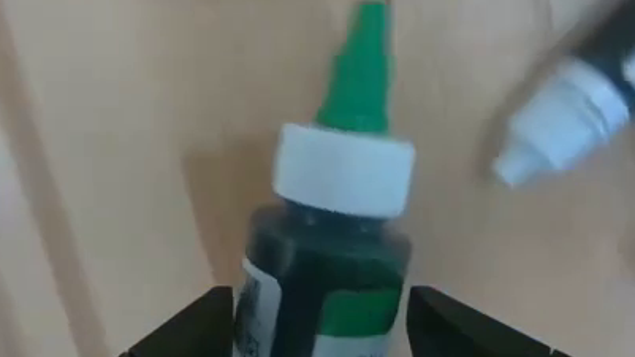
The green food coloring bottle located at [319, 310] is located 1.3 centimetres from the end effector's fingertips.
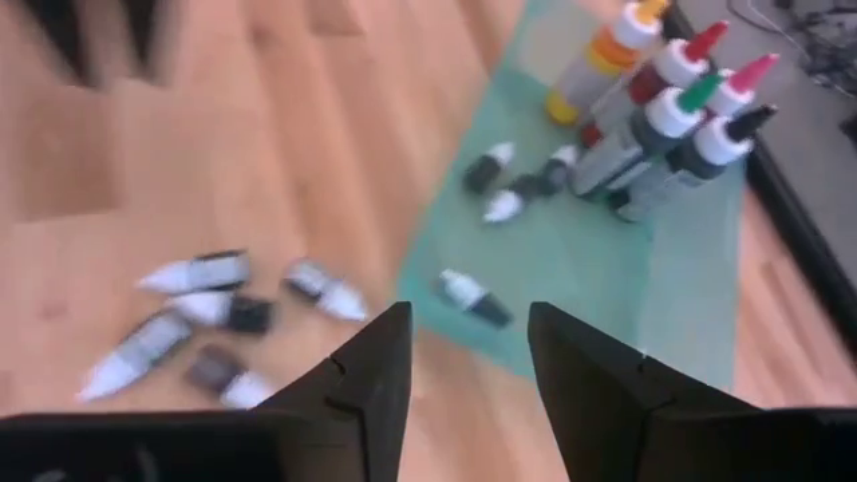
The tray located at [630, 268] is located 25.4 centimetres from the end effector's fingertips.
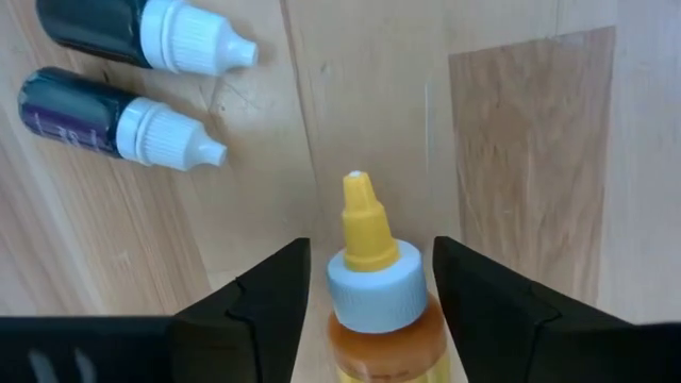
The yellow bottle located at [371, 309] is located 2.3 centimetres from the end effector's fingertips.
